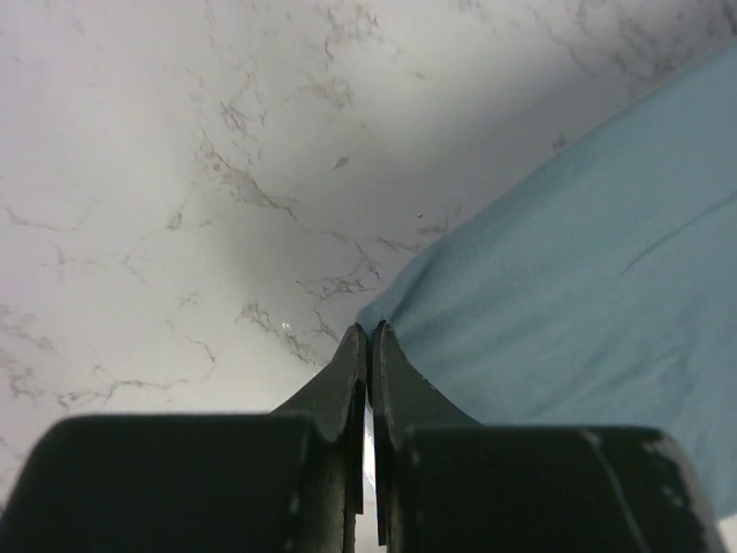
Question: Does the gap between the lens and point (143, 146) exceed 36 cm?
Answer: No.

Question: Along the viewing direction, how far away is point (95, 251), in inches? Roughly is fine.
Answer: 11

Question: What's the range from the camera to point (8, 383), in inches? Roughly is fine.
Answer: 11

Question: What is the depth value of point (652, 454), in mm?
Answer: 33

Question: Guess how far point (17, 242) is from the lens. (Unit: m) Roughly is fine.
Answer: 0.27

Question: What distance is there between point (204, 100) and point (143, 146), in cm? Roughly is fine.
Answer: 5

